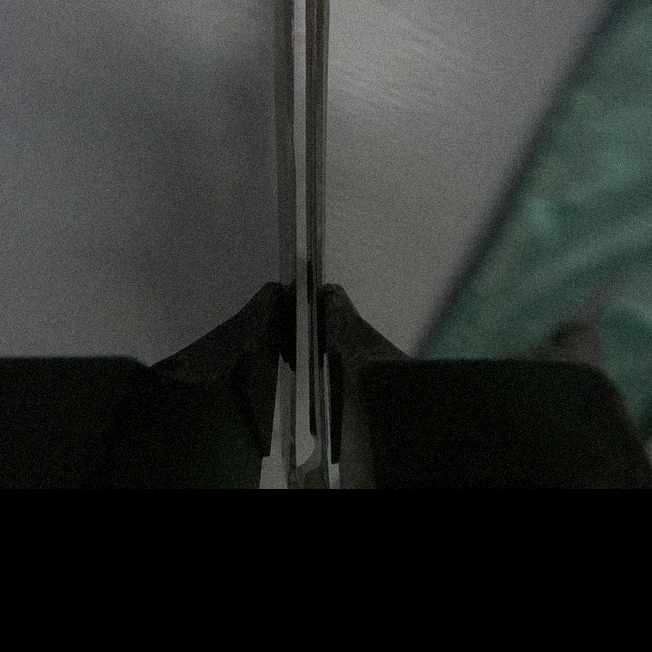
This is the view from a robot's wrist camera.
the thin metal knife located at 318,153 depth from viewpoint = 5.6 in
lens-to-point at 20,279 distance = 6.0 in
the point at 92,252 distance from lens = 5.9 in
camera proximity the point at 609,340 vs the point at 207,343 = the point at 207,343
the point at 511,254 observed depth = 6.6 in
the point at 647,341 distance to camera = 8.0 in
